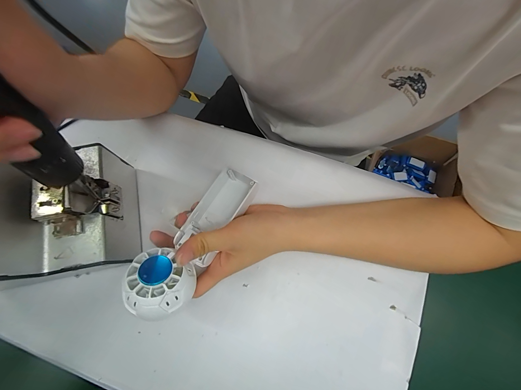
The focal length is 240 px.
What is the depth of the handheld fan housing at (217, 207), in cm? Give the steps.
Opposite edges: (127, 310), (256, 182)
True size ≈ 18.7 cm
Apparent size = √((256 - 127)² + (310 - 182)²) = 182 px
Depth = focal length · true size / apparent size = 240 · 18.7 / 182 = 24.7 cm
